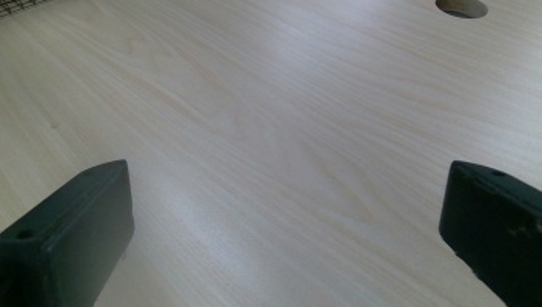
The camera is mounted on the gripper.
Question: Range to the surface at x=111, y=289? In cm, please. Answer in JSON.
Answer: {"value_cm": 16.2}

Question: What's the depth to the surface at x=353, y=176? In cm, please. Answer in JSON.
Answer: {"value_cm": 20.9}

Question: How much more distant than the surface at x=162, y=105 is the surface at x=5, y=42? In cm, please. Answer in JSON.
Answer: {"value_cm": 5.2}

